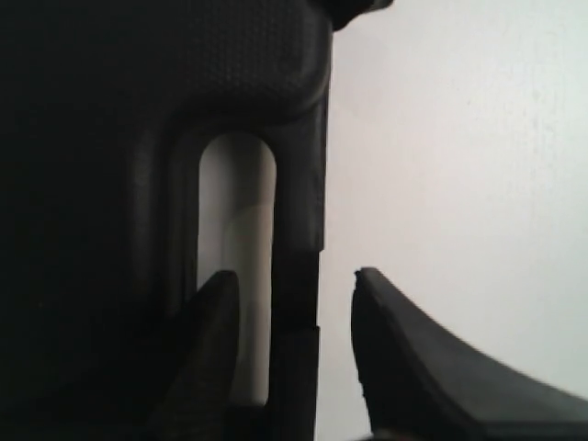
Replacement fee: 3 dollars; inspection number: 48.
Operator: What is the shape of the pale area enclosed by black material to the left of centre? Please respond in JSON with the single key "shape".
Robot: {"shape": "elongated slot with a rounded top"}
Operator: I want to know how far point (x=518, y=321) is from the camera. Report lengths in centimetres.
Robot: 16.6 cm
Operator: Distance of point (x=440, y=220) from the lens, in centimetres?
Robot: 16.0 cm
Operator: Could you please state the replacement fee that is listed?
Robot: 3 dollars
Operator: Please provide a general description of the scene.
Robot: A black object with a textured surface occupies the left side of the view, and a plain, pale surface lies to the right. The black object has an elongated opening near its right edge. Two dark gripper fingers reach in from the bottom.
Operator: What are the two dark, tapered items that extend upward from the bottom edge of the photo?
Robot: They appear to be the fingers of the gripper.
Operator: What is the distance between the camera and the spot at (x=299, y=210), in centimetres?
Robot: 10.5 cm
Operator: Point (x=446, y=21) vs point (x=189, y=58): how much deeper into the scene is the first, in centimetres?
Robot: 5.4 cm
